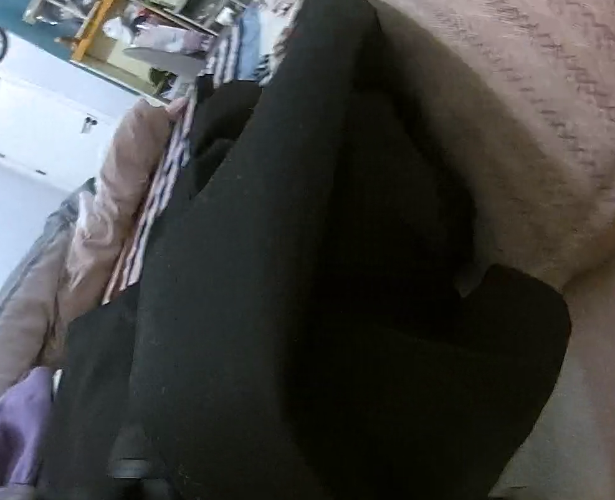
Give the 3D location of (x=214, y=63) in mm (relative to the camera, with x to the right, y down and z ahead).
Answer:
(-280, -608, 1100)

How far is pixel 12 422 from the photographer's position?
38.7 cm

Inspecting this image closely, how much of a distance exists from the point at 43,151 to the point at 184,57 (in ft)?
7.693

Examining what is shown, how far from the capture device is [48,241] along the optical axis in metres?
0.858

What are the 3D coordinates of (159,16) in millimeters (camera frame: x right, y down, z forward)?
(-1012, -1772, 2296)

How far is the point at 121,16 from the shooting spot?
220.2cm

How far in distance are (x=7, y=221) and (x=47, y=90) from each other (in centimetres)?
125.0

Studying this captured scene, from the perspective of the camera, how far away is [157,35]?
1632 mm

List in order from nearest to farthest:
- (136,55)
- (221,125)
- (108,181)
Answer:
(221,125) → (108,181) → (136,55)

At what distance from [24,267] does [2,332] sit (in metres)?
0.204

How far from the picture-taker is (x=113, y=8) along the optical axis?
2.165 m

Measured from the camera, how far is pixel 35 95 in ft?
8.610

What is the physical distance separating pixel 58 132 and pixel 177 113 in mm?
2753

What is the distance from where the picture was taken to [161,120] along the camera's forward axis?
3.413ft

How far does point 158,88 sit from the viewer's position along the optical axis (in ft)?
8.940

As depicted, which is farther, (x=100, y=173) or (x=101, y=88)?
(x=101, y=88)

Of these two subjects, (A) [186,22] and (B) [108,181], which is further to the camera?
(A) [186,22]

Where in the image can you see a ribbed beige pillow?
(554, 65)

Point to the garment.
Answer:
(306, 315)
